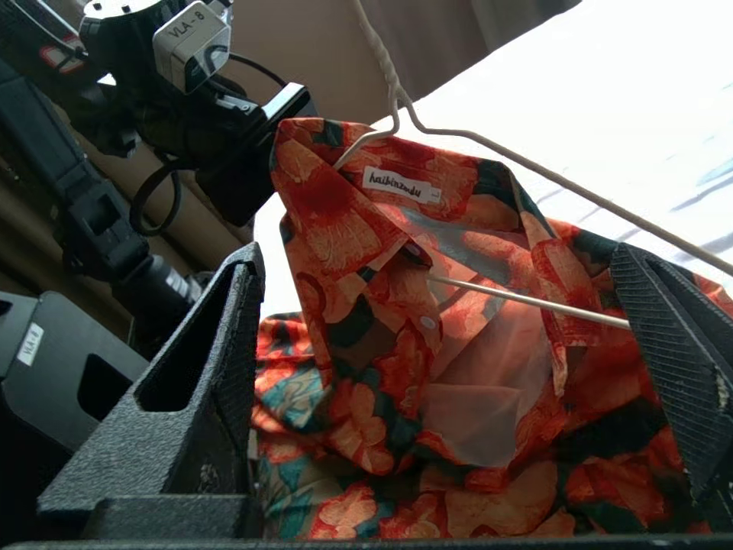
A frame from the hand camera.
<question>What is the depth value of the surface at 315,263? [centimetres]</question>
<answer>34.9cm</answer>
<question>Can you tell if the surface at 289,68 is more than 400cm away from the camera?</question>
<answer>no</answer>
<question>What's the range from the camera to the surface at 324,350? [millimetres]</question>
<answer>391mm</answer>
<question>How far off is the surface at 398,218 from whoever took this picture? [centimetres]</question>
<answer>33.6cm</answer>
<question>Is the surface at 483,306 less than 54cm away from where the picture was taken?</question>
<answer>yes</answer>
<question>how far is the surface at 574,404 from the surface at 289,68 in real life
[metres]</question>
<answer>1.520m</answer>
